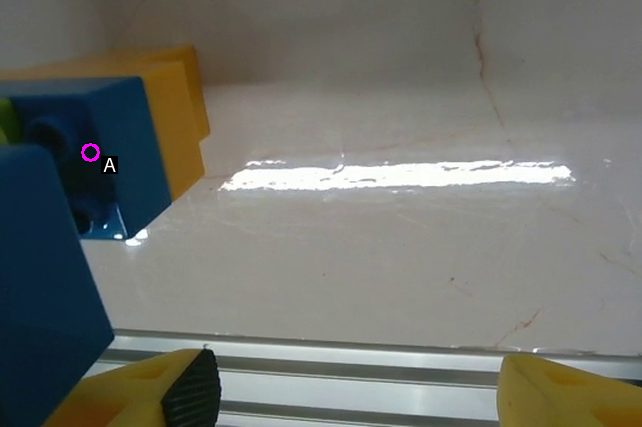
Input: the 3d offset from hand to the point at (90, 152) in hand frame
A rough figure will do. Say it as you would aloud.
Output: Six centimetres to the left; four centimetres up; three centimetres forward.
